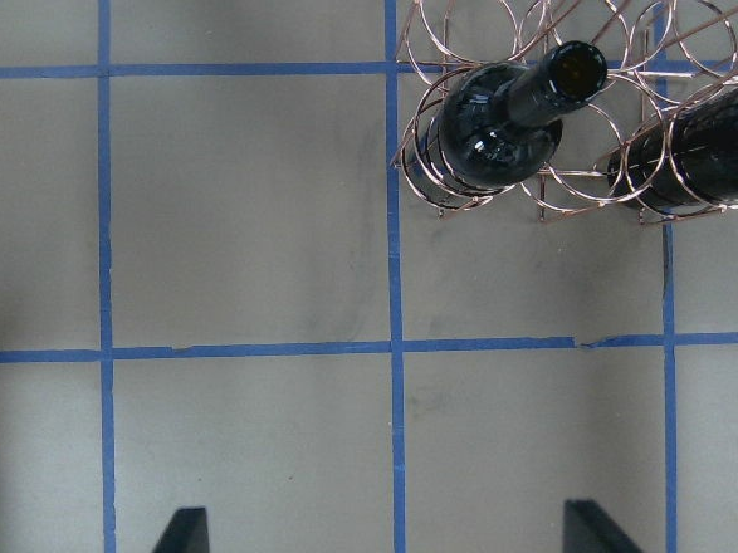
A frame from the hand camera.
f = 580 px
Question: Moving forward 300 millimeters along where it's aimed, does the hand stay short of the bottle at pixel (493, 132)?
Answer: No.

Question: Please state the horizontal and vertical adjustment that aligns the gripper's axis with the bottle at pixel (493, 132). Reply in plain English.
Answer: The sideways and vertical offset from the gripper's axis to the bottle at pixel (493, 132) is 72 millimeters to the right and 136 millimeters up.

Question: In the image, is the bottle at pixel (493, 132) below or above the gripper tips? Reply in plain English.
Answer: In the image, the bottle at pixel (493, 132) is above the gripper tips.

